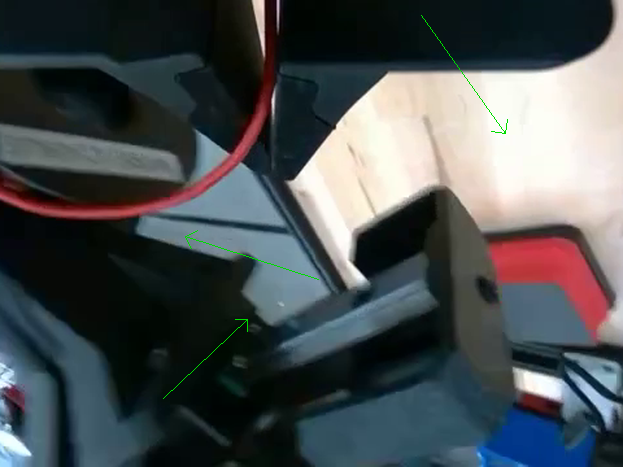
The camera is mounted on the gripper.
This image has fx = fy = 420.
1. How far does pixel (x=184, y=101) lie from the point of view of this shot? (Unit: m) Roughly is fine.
Roughly 0.07 metres from the viewpoint.
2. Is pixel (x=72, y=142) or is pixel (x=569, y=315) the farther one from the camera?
I'd go with pixel (x=569, y=315).
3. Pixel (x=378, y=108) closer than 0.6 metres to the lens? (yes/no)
Yes.
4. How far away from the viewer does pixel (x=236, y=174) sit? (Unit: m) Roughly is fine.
1.93 metres from the camera.
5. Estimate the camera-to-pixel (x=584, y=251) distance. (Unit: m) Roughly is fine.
Approximately 0.34 metres.
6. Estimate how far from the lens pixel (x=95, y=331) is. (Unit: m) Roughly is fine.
That's 0.09 metres.
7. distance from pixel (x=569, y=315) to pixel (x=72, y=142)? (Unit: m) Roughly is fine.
I'd say 0.38 metres.
